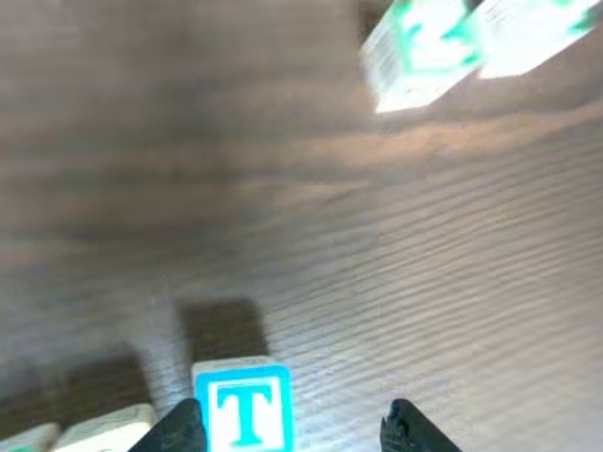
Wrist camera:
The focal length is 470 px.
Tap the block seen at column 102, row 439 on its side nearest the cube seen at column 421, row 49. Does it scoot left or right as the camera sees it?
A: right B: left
B
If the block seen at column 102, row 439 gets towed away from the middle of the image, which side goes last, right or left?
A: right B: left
A
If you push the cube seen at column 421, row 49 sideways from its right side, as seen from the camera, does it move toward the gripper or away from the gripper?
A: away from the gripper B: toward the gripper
B
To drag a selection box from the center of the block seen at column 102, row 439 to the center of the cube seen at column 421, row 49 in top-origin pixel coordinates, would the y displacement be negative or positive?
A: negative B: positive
A
